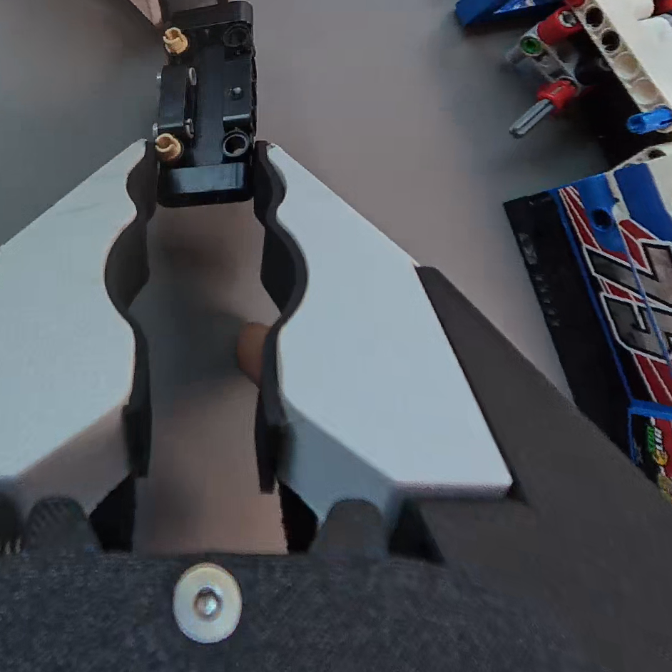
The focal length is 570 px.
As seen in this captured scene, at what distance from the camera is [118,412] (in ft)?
0.229

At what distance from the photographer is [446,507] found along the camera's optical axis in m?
0.070

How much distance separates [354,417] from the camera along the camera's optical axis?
0.249ft

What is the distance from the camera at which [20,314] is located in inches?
3.04

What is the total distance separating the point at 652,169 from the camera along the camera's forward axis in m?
0.155

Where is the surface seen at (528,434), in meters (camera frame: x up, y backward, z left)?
(-0.010, -0.079, -0.021)

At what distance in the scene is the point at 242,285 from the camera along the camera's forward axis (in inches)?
6.13

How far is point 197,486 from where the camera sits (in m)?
0.153

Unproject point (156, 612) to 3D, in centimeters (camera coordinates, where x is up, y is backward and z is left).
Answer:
(-2.3, -5.4, 1.6)

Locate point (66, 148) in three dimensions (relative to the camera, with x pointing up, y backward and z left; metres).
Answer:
(0.049, -0.136, 0.072)

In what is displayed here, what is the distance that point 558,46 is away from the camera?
6.64 inches

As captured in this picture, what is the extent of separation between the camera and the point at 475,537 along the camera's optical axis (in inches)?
2.70
